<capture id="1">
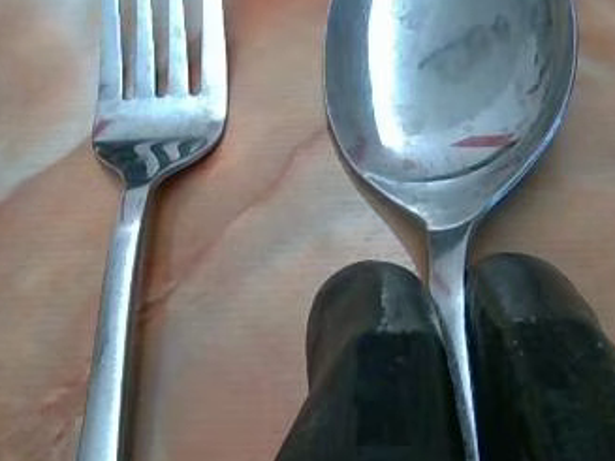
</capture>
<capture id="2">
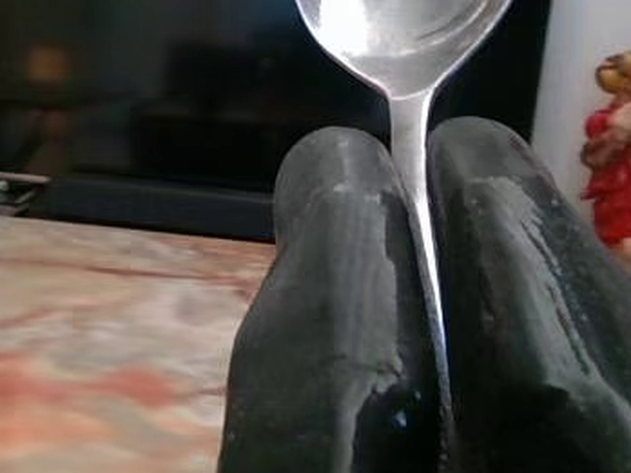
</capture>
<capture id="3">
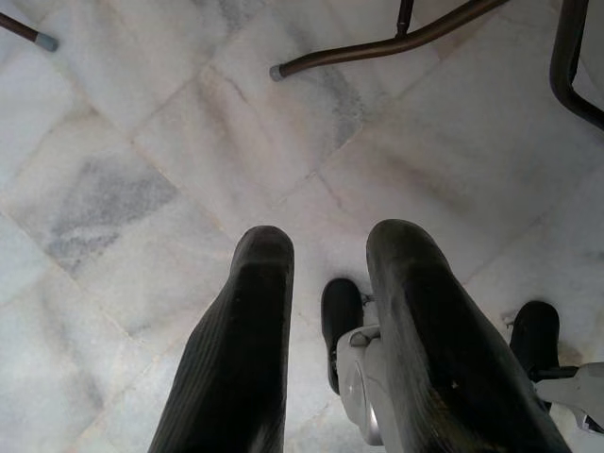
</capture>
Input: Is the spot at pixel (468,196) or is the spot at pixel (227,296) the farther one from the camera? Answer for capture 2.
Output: The spot at pixel (227,296) is the more distant one.
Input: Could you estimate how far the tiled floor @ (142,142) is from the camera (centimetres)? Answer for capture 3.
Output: It's about 69.4 cm away.
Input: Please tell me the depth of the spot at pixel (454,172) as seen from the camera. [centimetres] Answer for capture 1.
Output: Roughly 12.5 cm.
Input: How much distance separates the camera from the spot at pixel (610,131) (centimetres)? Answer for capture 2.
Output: Approximately 126.9 cm.
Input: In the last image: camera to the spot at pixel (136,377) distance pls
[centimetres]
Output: It's about 67.6 cm away.
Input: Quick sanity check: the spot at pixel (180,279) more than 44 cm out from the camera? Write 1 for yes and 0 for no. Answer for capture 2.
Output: 1
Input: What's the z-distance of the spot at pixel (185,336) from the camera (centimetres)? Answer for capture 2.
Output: 56.4 cm, roughly.
